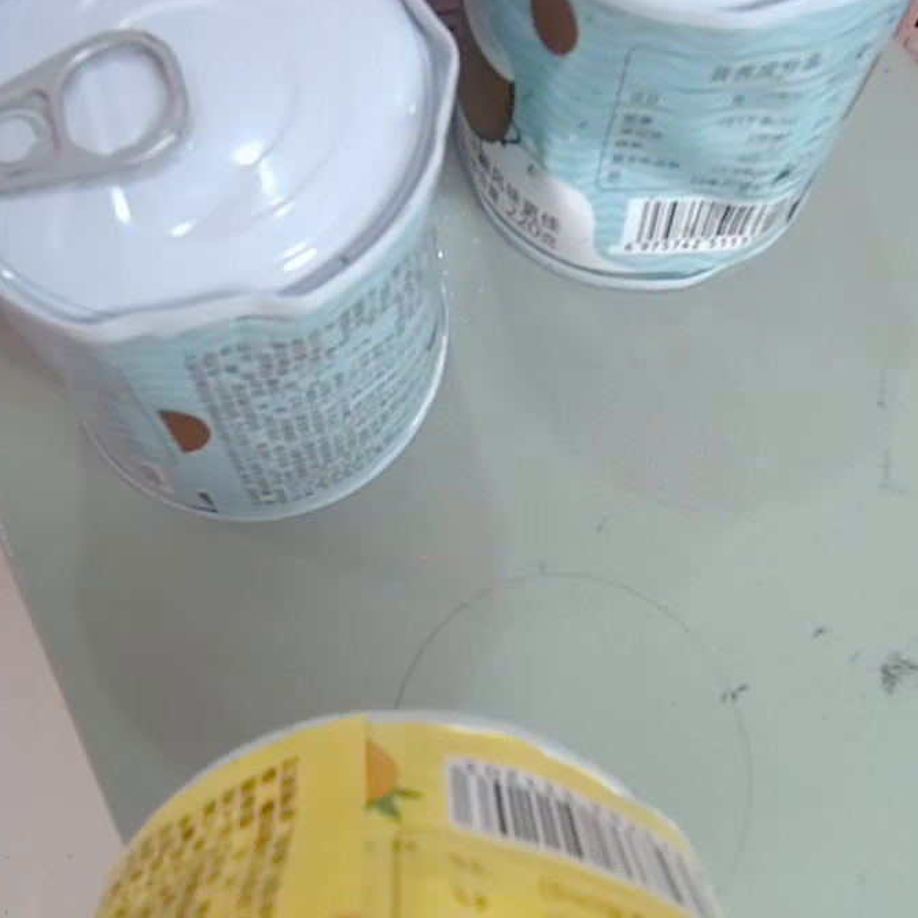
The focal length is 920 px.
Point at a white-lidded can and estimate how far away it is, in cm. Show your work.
Position in the image: (185, 78)
Edges: (20, 334), (434, 16)
Size in pixels = sqrt((434 - 20)^2 + (334 - 16)^2) = 522 px
True size: about 7.0 cm
Distance = focal length * true size / size in pixels = 920 * 7.0 / 522 = 12.3 cm
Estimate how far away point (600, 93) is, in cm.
14.4
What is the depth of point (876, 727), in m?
0.156
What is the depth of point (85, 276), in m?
0.119
